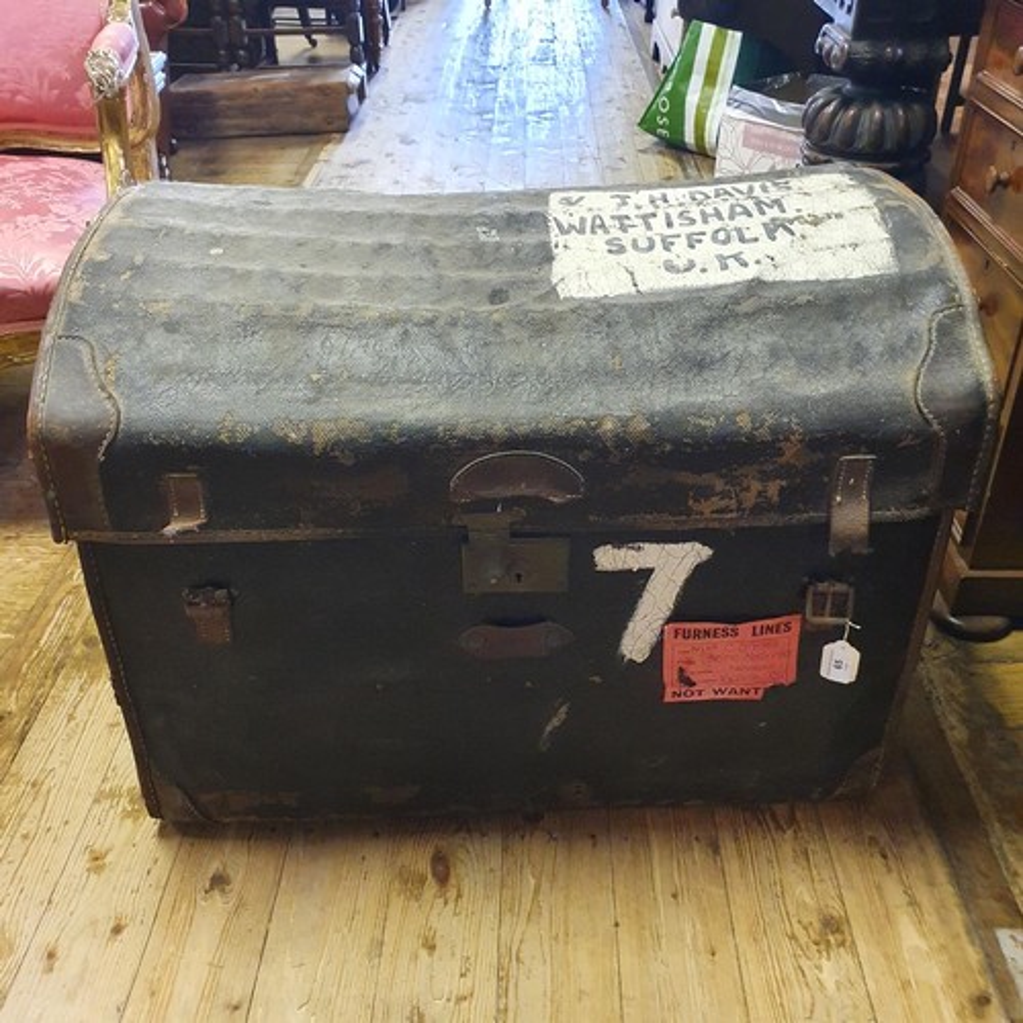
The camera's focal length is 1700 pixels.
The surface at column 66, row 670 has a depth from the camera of 184 cm.
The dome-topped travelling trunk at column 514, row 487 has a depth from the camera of 138 cm.
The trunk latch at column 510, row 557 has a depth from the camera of 144 cm.
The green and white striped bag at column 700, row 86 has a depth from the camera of 326 cm.
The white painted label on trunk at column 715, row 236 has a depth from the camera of 152 cm.
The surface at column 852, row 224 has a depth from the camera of 152 cm.
